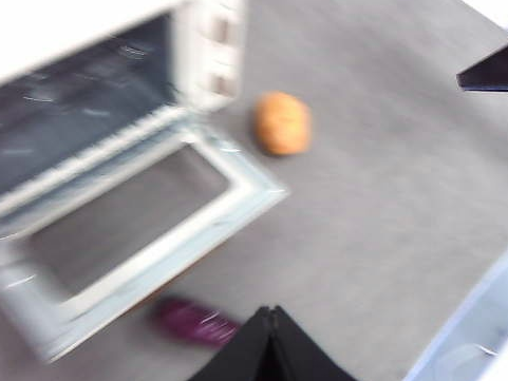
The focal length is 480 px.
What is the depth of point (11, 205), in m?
0.478
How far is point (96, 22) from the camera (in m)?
0.395
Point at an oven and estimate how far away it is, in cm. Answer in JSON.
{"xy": [209, 44], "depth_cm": 51.4}
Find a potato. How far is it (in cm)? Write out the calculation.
Location: (282, 121)
Opposite edges: (282, 92), (282, 155)
Size in the image = 155 - 92 = 63 px
Physical size: about 8.1 cm
Distance = focal length * physical size / size in the image = 480 * 8.1 / 63 = 61.7 cm
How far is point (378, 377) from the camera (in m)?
0.504
